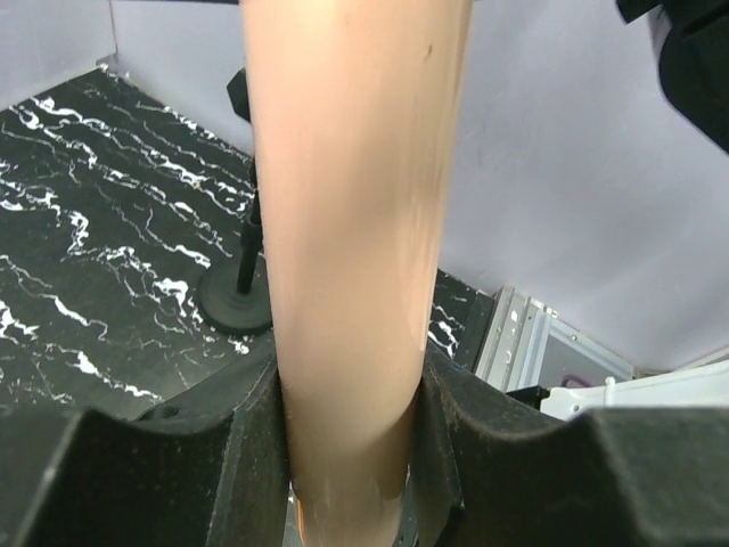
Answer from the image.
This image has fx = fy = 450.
Ranking the surface at (313, 96) and the surface at (212, 365) by distance from the camera, which comes out farther?
the surface at (212, 365)
The surface at (691, 255) — depth?
54.1 centimetres
Which is farther away in this picture, the surface at (636, 446) or the surface at (440, 133)?
the surface at (440, 133)
Report the depth value at the surface at (633, 254).
57.4 centimetres
I need to know if the surface at (460, 448) is closer than 3.2 centimetres to the camera. Yes or no?
no
How much is the distance from the surface at (440, 133) to the surface at (460, 448)?
4.9 centimetres
